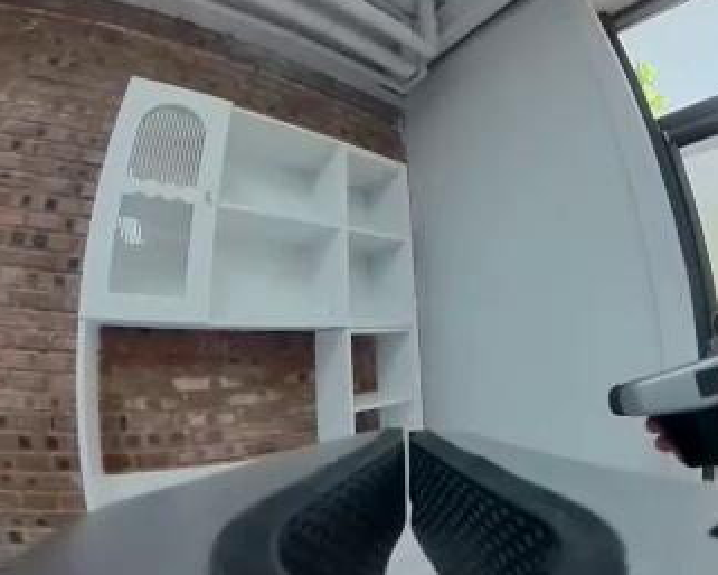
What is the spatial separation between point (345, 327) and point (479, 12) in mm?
1630

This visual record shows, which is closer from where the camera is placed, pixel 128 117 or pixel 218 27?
pixel 128 117

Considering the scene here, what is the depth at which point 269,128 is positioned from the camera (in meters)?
1.042

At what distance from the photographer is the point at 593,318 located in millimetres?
946

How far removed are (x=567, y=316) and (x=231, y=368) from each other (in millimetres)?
1165

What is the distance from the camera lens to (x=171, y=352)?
1.030m

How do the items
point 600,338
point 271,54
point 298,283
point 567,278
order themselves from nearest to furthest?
point 600,338 → point 567,278 → point 298,283 → point 271,54

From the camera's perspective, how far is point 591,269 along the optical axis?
37.78 inches

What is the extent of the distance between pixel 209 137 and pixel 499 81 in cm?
125.3

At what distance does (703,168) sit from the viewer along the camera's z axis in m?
0.864

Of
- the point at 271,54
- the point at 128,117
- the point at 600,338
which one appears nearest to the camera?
the point at 128,117

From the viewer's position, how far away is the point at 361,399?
115.6cm

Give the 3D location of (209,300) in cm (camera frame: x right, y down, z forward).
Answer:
(-37.3, 3.5, 82.2)

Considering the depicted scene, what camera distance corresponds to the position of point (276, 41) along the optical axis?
1375 millimetres

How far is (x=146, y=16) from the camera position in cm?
107.7

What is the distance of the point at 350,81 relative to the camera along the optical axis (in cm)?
165.9

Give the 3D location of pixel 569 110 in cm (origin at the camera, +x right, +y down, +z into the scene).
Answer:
(78.5, -67.8, 103.1)

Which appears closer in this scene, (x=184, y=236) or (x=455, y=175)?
(x=184, y=236)

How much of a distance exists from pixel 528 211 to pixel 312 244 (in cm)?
83.6

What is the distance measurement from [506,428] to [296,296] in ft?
3.097

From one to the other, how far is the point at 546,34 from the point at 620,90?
1.598ft

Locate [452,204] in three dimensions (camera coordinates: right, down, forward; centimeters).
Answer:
(42.9, -38.4, 148.0)

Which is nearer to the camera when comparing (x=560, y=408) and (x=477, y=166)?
(x=560, y=408)
